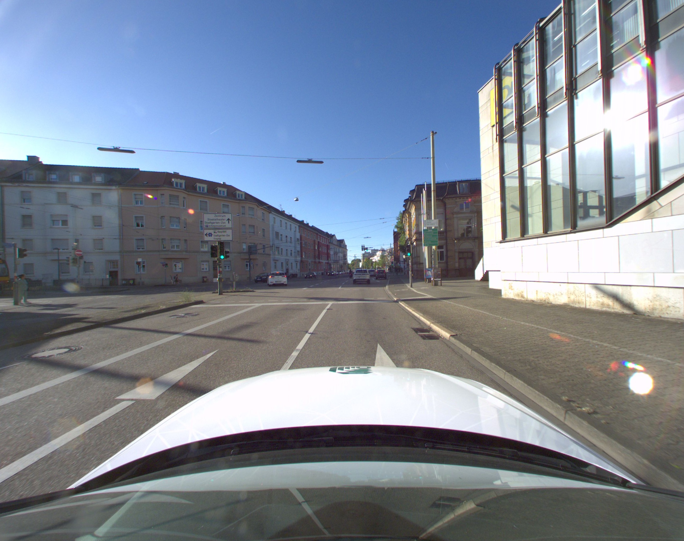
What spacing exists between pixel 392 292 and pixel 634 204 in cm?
1120

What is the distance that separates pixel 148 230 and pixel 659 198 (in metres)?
50.0

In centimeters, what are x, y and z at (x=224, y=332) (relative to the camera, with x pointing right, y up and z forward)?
(-303, -154, 633)

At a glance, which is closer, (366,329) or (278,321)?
(366,329)

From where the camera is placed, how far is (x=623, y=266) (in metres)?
6.81

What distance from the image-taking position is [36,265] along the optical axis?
36012mm

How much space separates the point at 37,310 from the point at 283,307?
11805mm

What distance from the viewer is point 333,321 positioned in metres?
7.47

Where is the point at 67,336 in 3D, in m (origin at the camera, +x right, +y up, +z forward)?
(-6.59, -1.58, 6.05)

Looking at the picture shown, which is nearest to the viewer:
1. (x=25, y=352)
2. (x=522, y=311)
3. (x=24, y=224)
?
(x=25, y=352)

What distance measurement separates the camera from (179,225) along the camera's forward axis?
40075 millimetres

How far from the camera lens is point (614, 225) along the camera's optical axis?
696 centimetres

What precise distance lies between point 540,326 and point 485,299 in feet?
15.1

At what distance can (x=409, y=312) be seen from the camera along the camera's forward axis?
8.97m

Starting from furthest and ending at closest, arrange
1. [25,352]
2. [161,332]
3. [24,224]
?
1. [24,224]
2. [161,332]
3. [25,352]

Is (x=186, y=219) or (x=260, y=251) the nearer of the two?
(x=186, y=219)

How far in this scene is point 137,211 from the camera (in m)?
38.5

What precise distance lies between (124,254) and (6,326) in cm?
3789

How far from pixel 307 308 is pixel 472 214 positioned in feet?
93.3

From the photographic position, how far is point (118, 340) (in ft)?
18.4

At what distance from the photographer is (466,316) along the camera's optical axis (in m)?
7.39

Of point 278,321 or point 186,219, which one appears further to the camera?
point 186,219

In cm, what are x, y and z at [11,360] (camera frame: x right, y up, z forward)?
(-584, -156, 446)
